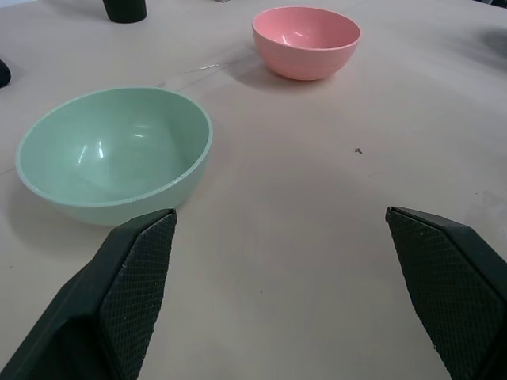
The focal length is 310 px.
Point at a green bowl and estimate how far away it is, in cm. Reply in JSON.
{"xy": [115, 155], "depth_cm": 28.0}
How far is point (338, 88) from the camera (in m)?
0.398
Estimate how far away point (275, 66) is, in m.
0.369
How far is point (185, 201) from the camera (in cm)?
26.9
